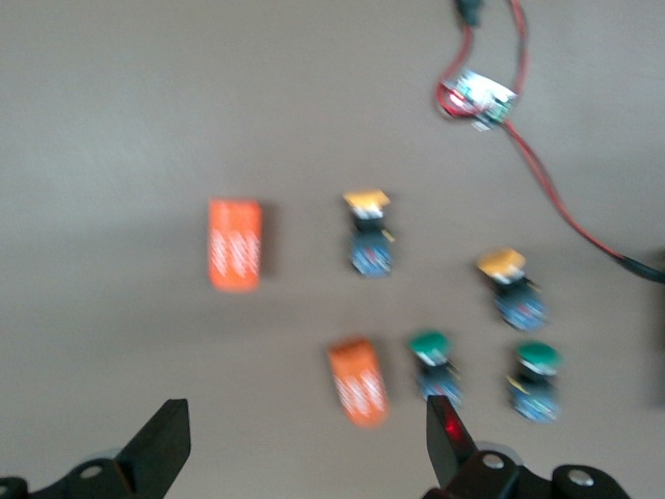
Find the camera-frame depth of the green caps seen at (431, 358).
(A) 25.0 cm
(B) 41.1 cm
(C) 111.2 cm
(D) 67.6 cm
B
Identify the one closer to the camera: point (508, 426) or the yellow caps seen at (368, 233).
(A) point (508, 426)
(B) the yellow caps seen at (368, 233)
B
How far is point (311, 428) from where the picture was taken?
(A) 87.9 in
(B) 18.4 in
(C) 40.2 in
B
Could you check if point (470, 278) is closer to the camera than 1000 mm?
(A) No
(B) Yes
B
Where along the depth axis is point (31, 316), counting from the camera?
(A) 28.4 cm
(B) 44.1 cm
B
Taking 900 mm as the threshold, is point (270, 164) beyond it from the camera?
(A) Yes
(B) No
B
